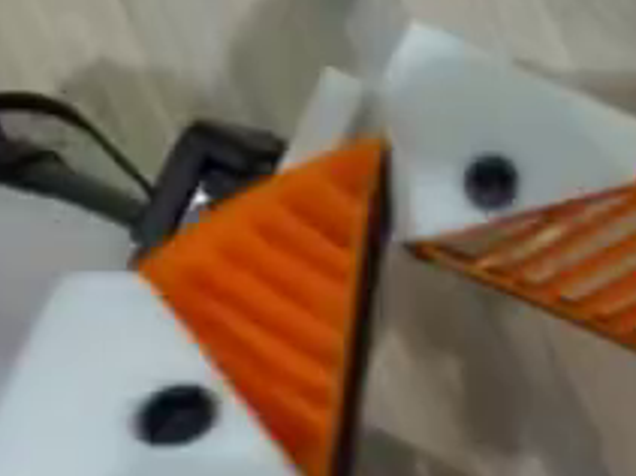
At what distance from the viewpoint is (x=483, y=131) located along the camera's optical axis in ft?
0.674

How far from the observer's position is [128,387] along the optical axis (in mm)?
127

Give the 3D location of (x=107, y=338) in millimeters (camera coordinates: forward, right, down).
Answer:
(135, -23, 11)

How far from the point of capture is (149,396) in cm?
12.5

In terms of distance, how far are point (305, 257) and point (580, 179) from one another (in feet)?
0.248

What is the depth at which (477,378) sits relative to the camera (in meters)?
0.393

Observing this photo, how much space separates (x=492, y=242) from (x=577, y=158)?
0.024m

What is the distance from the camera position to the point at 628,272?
0.684 ft

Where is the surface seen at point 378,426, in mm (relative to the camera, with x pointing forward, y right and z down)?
(404, 23, 67)

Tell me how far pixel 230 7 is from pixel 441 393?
0.514 ft

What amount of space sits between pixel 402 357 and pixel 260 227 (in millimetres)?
250

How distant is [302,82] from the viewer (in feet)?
1.296

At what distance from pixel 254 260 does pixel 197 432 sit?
3.2cm

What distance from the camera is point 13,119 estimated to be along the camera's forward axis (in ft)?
1.395

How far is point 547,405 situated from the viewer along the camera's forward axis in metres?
0.387

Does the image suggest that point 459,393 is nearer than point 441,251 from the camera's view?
No

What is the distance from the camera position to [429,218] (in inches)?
8.26

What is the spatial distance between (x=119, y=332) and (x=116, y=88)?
29.2cm

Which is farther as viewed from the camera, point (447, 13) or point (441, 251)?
point (447, 13)

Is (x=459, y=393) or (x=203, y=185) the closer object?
(x=203, y=185)

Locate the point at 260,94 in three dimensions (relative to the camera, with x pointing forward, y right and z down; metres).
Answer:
(0.401, -0.020, -0.051)
